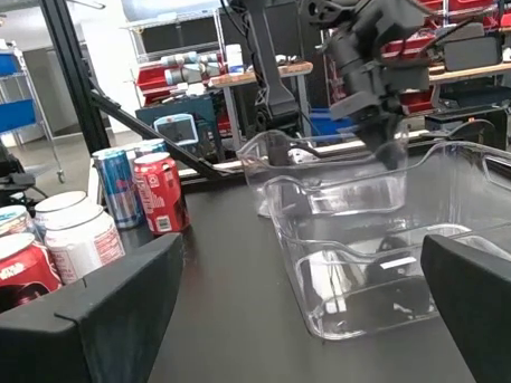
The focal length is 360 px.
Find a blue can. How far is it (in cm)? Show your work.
Location: (113, 165)
Edges: (107, 148), (131, 226)
Span in the image = sqrt((131 - 107)^2 + (226 - 148)^2) = 82 px
Physical span: about 14.0 cm
Depth = focal length * physical span / span in the image = 360 * 14.0 / 82 = 61.5 cm
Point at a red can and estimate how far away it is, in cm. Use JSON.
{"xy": [11, 276], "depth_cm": 29.6}
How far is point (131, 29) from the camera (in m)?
3.790
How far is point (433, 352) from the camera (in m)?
0.287
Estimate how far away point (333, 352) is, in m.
0.305
